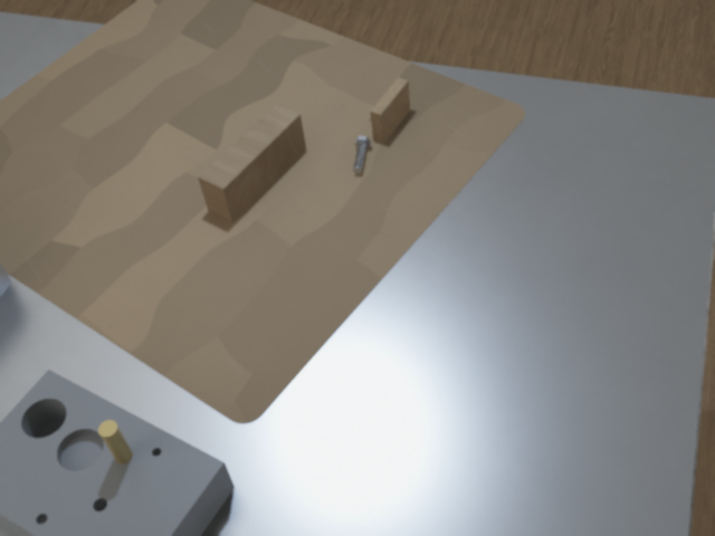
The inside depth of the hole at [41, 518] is 5 millimetres.
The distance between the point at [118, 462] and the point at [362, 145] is 354 millimetres.
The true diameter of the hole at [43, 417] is 31 millimetres.
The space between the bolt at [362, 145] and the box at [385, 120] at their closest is 6 millimetres.
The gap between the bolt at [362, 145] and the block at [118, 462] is 291 millimetres.
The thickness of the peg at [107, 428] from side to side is 12 millimetres.
